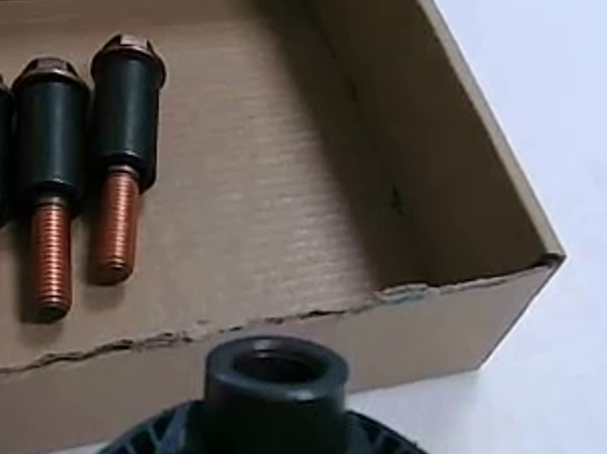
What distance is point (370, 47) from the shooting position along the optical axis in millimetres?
265

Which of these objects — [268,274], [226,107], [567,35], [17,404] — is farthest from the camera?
[567,35]

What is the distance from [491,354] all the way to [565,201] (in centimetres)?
6.8

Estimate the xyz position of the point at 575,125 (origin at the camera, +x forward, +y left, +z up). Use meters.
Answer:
(0.292, -0.087, 0.032)

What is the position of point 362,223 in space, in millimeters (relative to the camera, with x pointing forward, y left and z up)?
(251, -16, 1)

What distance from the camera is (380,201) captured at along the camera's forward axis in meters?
0.26

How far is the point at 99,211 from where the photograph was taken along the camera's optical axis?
228 mm

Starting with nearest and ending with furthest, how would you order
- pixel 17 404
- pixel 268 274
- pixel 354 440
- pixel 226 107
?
pixel 354 440 → pixel 17 404 → pixel 268 274 → pixel 226 107

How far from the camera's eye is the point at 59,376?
0.17m

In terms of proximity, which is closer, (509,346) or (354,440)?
(354,440)

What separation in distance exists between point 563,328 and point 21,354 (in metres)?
0.14

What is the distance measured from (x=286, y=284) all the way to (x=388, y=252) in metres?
0.03

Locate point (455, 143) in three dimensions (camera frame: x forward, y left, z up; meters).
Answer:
(0.227, -0.038, 0.021)

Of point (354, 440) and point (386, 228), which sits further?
point (386, 228)

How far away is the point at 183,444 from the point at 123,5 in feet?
0.64

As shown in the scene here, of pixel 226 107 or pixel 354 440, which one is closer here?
pixel 354 440

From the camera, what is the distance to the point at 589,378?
0.23 m

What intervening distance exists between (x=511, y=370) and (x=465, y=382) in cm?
1.4

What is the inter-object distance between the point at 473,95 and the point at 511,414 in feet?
0.26

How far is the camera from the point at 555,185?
27.5cm

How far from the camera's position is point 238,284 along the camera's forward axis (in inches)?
9.18

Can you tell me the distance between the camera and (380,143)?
264mm

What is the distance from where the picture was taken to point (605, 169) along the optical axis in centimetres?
28.2
